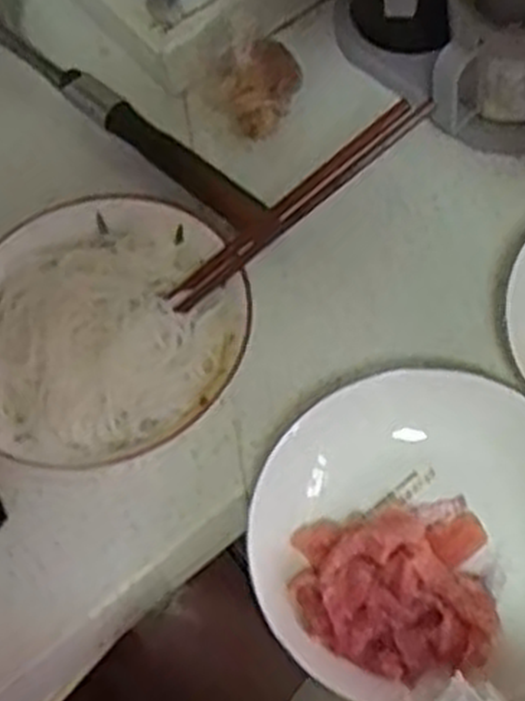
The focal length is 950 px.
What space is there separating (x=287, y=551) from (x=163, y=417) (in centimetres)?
9.9

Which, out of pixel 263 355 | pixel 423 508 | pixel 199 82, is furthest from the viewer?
pixel 199 82

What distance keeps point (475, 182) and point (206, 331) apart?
0.693ft

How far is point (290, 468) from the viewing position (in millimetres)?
517

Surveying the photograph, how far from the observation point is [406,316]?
1.923ft

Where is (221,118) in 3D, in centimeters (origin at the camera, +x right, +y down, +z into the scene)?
(-2.8, -16.2, 68.2)

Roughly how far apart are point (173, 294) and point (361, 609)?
21.0 cm

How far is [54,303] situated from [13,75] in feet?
1.108

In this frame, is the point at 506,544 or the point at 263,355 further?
the point at 263,355

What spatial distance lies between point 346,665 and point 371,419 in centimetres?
13.3

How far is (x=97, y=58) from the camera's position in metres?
0.763

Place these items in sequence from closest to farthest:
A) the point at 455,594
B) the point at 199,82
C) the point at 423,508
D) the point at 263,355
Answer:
the point at 455,594 → the point at 423,508 → the point at 263,355 → the point at 199,82

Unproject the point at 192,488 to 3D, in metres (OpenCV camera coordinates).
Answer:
(-0.041, 0.080, 0.549)

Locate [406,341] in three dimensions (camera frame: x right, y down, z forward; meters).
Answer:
(0.089, -0.006, 0.582)

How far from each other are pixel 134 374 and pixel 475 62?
0.912ft

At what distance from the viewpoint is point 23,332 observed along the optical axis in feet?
1.808

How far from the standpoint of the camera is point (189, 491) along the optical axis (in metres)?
0.549

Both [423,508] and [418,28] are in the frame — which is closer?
[423,508]

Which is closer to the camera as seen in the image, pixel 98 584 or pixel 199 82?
pixel 98 584

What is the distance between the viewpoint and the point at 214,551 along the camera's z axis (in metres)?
0.570

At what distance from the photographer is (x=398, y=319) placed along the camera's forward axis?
1.919ft

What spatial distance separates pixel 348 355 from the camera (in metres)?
0.572

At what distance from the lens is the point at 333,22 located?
70.0 cm
